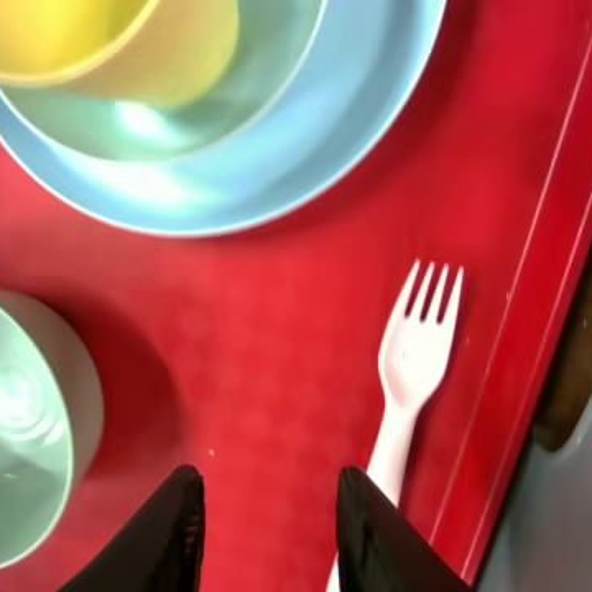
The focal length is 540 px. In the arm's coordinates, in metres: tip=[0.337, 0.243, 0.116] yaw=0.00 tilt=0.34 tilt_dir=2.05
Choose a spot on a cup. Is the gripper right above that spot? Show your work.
Cup: at (129, 50)
Where the gripper would land: (318, 341)
Offset right in the picture: about -0.040 m
Offset up in the picture: about 0.088 m
Picture right, in the arm's axes = (cos(yaw), sin(yaw)) = (cos(0.00), sin(0.00)) = (1.000, 0.000)
Picture up, in the arm's axes = (-sin(yaw), cos(yaw)) = (0.000, 1.000)
Move = offset right * picture right + offset up * picture up = -0.040 * (1.000, 0.000) + 0.088 * (0.000, 1.000) = (-0.040, 0.088) m
Goal = tip + move = (0.337, 0.243) + (-0.040, 0.088) = (0.297, 0.331) m
Distance to move = sqrt((-0.040)^2 + 0.088^2) = 0.097 m
Lined up (within 0.02 m)? 0.097 >= 0.02, so no
